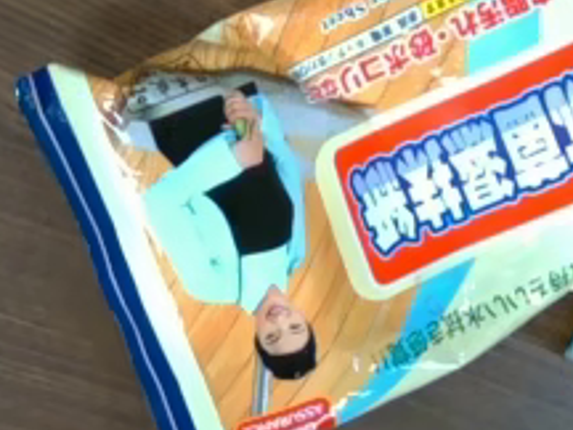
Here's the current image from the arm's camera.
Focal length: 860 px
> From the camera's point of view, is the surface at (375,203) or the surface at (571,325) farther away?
The surface at (571,325).
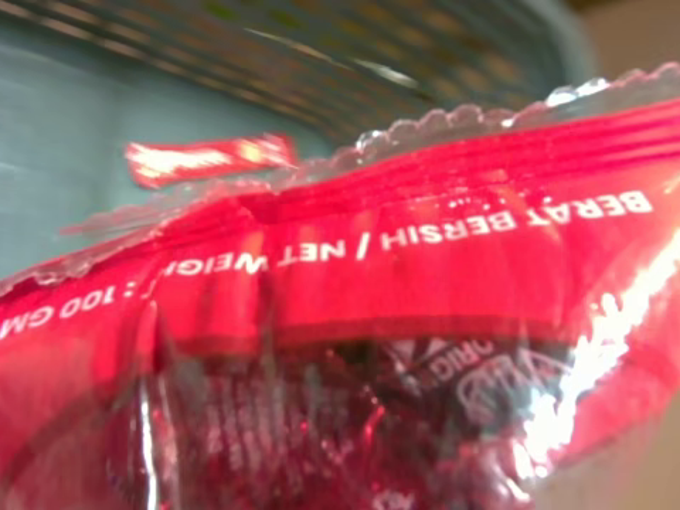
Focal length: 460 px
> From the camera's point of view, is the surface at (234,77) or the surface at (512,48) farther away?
The surface at (234,77).
